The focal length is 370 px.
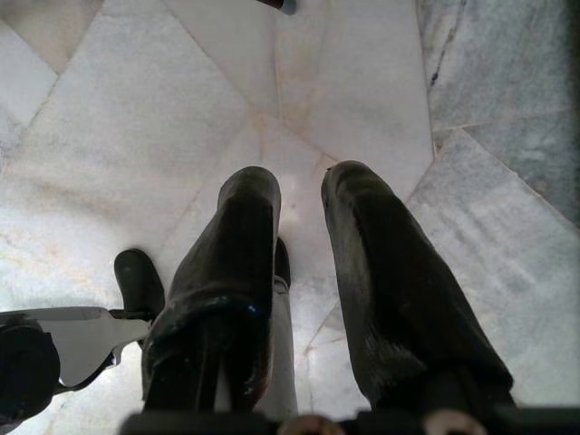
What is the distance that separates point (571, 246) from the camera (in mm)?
645

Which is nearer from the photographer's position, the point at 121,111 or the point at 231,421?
the point at 231,421

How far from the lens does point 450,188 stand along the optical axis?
0.646 meters

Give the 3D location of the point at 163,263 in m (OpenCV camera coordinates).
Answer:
(-0.230, 0.088, 0.660)

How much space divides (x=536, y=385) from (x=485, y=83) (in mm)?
556

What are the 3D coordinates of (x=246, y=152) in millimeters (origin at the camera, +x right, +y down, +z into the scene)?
(-77, -109, 643)

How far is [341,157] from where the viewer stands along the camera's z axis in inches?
25.27

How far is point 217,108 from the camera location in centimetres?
64.0

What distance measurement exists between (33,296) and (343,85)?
687mm

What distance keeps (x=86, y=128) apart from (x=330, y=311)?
555mm

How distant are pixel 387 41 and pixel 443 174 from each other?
252mm

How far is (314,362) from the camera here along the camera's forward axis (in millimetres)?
682

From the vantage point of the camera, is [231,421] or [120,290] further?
[120,290]

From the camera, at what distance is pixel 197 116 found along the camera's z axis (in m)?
0.642

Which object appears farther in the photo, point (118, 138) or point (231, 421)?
point (118, 138)

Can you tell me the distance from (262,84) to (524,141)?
1.545 feet

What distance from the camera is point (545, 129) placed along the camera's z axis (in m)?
0.634

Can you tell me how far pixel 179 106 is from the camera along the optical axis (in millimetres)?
643

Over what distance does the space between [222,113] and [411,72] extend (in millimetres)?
338

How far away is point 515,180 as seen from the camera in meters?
0.641

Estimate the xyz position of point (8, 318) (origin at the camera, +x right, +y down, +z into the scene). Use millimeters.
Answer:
(-262, 97, 337)
